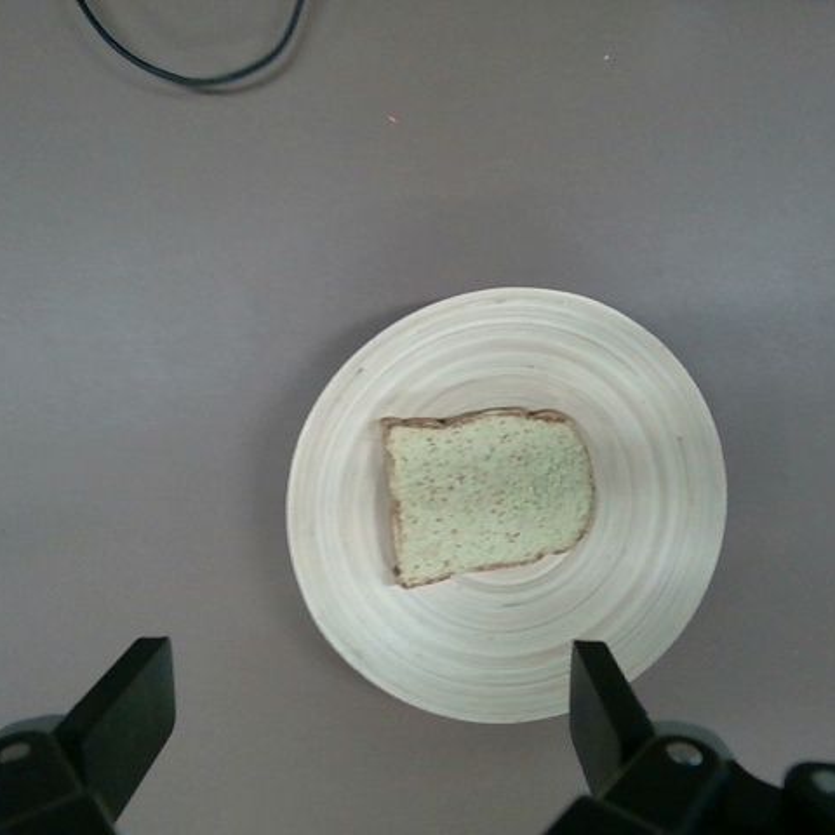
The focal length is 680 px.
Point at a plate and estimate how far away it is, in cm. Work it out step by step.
Position in the image: (472, 647)
Opposite edges: (287, 506), (724, 506)
Size in pixels = 724 − 287 = 437 px
Physical size ≈ 30.6 cm
Depth = focal length × physical size ÷ size in pixels = 680 × 30.6 ÷ 437 = 47.6 cm
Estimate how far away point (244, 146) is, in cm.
45.0
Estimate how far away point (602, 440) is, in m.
0.482
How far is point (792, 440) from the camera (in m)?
0.514
